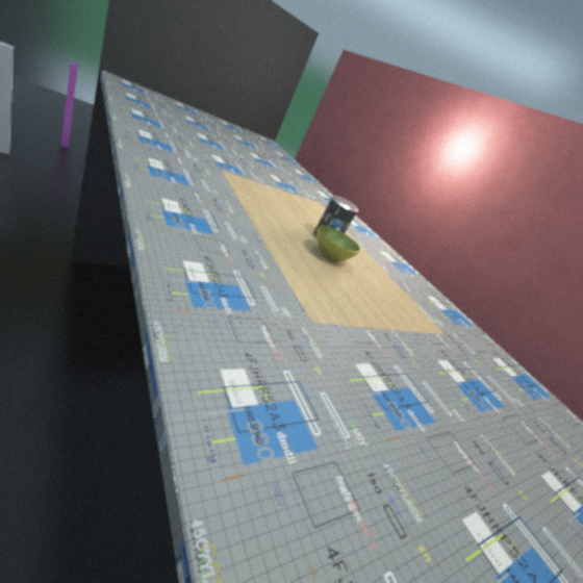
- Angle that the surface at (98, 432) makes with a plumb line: 90 deg
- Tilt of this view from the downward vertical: 62 deg
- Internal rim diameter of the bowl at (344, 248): 10cm
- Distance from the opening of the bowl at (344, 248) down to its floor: 5cm
